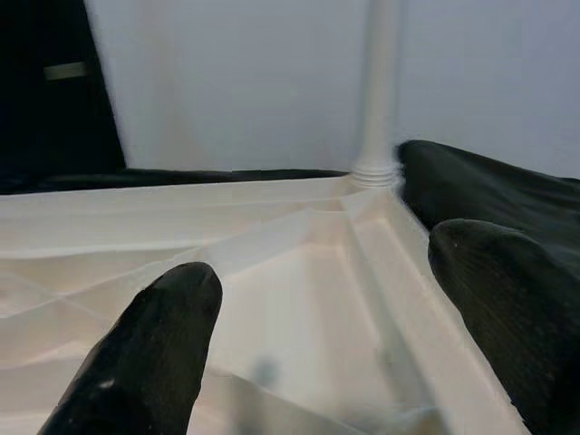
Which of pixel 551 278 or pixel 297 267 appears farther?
pixel 297 267

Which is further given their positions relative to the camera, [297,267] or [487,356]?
[297,267]

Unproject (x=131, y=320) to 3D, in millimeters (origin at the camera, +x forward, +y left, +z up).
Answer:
(68, 29, -20)

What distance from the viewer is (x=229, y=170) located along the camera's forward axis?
517mm

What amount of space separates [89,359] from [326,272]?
0.25m

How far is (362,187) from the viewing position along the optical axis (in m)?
0.43

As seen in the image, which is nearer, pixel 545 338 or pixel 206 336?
pixel 545 338

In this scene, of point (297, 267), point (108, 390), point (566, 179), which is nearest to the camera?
point (108, 390)

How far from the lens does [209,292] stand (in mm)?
91

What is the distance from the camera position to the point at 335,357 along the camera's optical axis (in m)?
0.23

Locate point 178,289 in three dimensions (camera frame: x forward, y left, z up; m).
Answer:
(0.079, 0.024, -0.017)

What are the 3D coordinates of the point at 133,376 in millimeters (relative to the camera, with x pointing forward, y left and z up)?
(61, 26, -27)

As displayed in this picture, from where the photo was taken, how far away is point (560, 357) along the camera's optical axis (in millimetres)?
58

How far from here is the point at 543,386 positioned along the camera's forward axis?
6.1cm

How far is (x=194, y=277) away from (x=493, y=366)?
0.223 feet

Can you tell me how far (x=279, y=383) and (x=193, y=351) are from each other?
0.14 m

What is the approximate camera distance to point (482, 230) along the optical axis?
83 mm

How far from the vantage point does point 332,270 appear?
0.30m

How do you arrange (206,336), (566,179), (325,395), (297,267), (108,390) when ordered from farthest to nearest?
(566,179), (297,267), (325,395), (206,336), (108,390)

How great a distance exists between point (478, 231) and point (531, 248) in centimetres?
1.3

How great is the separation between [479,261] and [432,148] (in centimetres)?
39.2

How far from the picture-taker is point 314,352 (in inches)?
9.02

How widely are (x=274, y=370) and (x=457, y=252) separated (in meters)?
0.16
